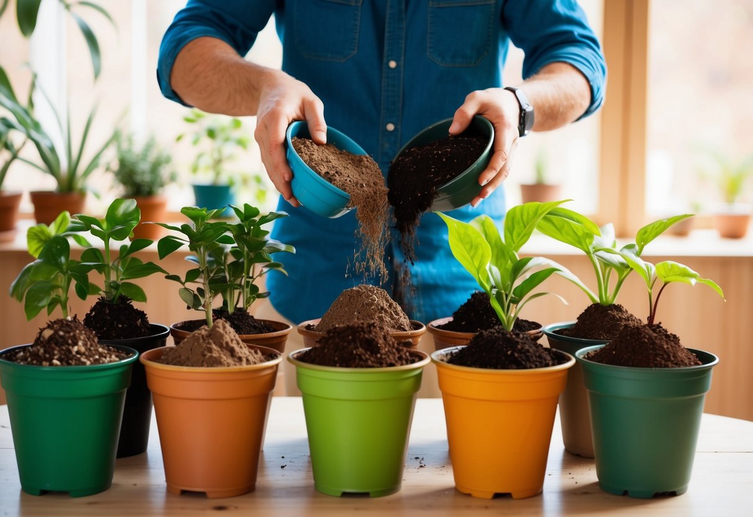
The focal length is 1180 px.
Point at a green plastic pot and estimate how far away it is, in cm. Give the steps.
Position in the image: (645, 424)
Endpoints: (639, 496), (650, 368)
Span in pixels = √((650 − 639)² + (496 − 368)²) = 128 px
Actual span ≈ 13.3 cm
Depth = focal length × actual span / span in pixels = 1180 × 13.3 / 128 = 122.6 cm
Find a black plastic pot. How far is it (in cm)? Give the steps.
Position in the image: (138, 394)
Endpoints: (130, 454), (152, 323)
Span in pixels = √((152 − 130)² + (454 − 323)²) = 133 px
Actual span ≈ 15.1 cm
Depth = focal length × actual span / span in pixels = 1180 × 15.1 / 133 = 134.0 cm
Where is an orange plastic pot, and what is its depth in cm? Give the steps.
Position in the image: (211, 422)
Endpoints: (209, 368), (212, 498)
Span in pixels = √((212 − 209)² + (498 − 368)²) = 130 px
Actual span ≈ 13.3 cm
Depth = focal length × actual span / span in pixels = 1180 × 13.3 / 130 = 120.7 cm
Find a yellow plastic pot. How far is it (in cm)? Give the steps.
Position in the image: (499, 425)
Endpoints: (496, 369), (502, 493)
Span in pixels = √((502 − 496)² + (493 − 369)²) = 124 px
Actual span ≈ 12.8 cm
Depth = focal length × actual span / span in pixels = 1180 × 12.8 / 124 = 121.8 cm
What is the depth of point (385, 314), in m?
1.402
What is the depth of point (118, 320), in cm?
135.6
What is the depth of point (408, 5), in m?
1.792
